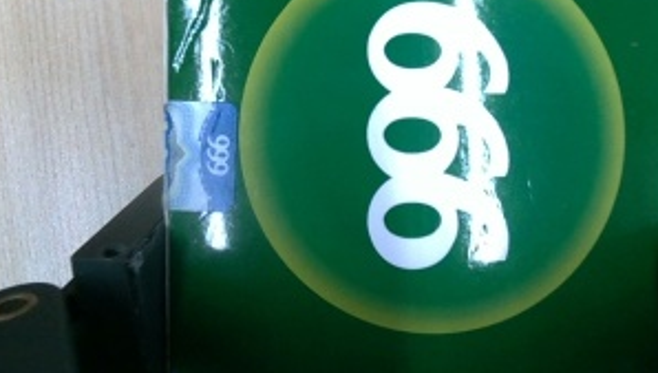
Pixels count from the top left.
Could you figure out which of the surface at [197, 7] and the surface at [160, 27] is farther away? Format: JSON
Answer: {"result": "surface at [160, 27]"}
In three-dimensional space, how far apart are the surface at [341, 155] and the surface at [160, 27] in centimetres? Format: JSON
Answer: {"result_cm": 10.3}
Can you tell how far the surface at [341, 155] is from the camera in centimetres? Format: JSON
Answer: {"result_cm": 6.0}
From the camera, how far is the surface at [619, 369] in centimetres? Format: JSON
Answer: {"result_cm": 6.2}
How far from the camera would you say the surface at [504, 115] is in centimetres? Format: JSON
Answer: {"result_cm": 5.8}
